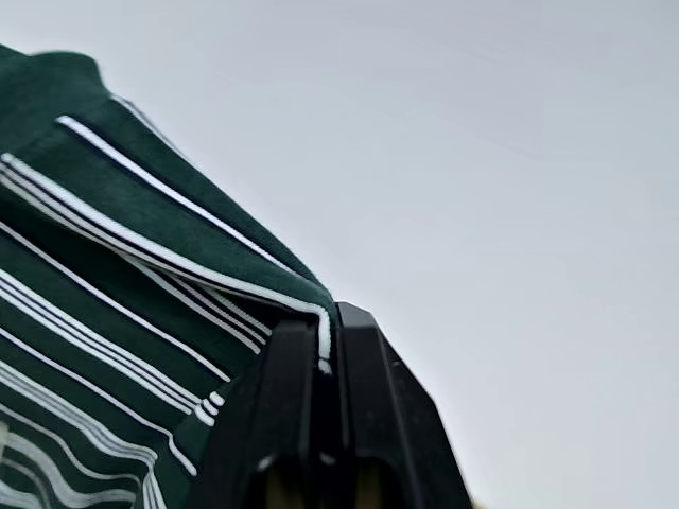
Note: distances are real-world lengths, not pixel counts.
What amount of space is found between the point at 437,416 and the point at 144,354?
9.1 centimetres

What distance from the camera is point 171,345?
10.3cm

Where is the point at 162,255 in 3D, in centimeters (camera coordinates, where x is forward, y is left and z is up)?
(8.9, 4.9, 0.5)

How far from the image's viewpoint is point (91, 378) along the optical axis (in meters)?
0.105

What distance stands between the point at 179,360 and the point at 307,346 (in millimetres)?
57

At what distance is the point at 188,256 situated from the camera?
0.088 meters

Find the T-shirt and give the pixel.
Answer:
(117, 285)

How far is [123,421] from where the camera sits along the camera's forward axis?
108mm

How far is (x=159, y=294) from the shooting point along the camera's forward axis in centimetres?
9.7

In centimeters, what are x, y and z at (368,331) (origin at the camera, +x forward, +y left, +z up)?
(7.6, -0.7, -1.4)

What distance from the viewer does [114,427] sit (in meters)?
0.109

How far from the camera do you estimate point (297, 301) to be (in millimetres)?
77

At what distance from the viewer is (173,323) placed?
0.101 m

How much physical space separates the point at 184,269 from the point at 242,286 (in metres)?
0.020
